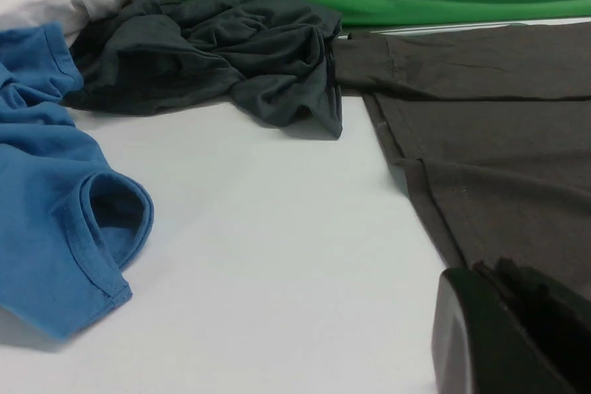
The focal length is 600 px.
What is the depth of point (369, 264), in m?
0.342
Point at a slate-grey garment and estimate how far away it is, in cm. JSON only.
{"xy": [528, 114], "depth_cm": 47.5}
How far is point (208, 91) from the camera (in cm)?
50.9
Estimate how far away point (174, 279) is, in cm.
33.7
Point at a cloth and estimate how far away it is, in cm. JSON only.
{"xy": [170, 55], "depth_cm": 48.6}
